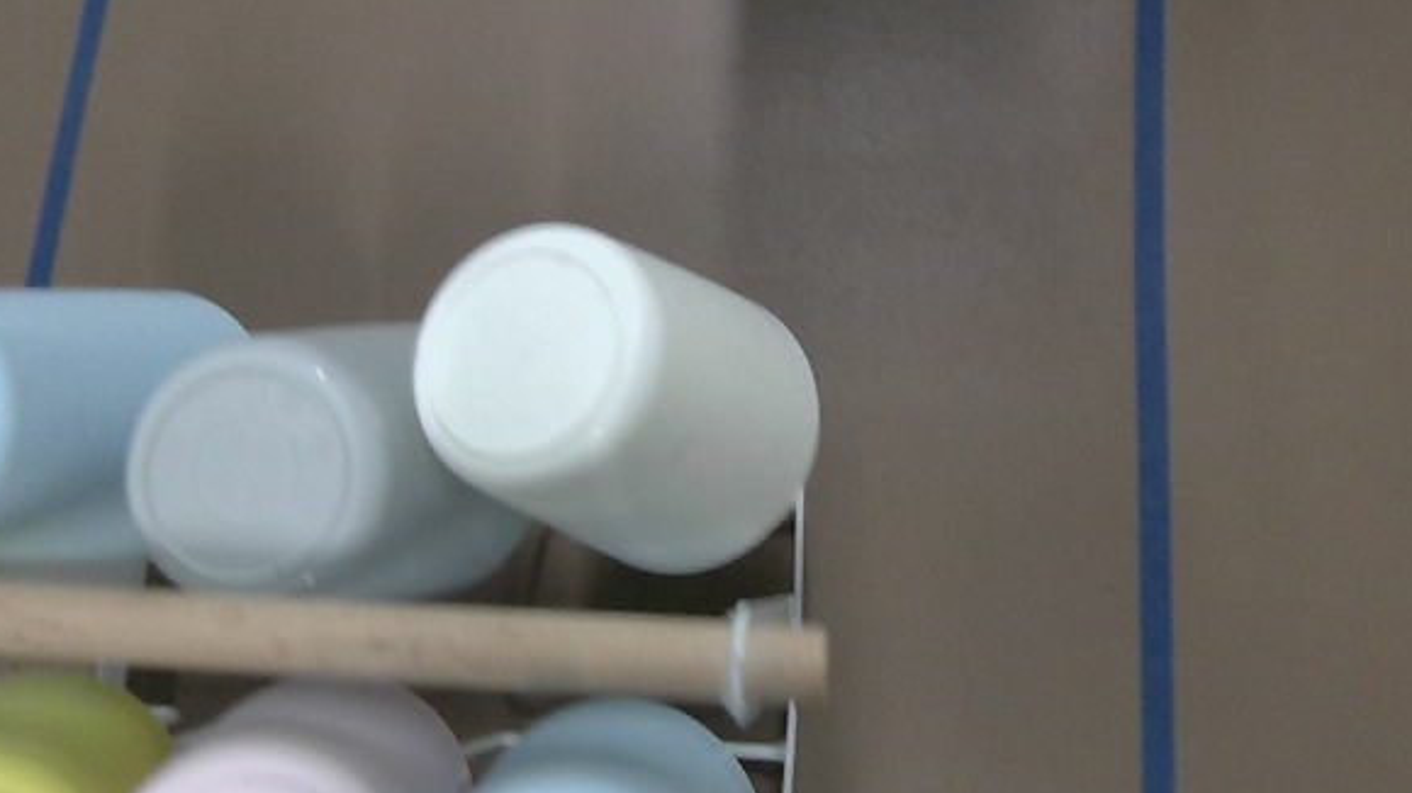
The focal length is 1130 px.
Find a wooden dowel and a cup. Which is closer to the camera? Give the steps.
Wooden dowel: at (473, 648), depth ≈ 20.0 cm
Cup: at (604, 387), depth ≈ 22.4 cm
Compare the depths: 20.0 < 22.4
Closer to the camera: wooden dowel
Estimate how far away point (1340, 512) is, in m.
0.358
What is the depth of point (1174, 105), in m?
0.392
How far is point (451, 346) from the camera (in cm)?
23.1
